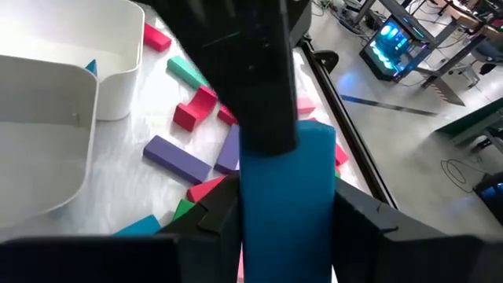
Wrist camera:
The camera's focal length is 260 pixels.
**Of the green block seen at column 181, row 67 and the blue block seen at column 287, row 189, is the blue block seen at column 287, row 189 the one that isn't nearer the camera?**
no

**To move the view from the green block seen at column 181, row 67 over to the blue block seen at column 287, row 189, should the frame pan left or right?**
right

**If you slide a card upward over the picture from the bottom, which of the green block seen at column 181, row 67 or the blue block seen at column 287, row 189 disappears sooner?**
the blue block

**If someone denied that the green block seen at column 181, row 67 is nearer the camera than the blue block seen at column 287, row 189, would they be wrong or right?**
right

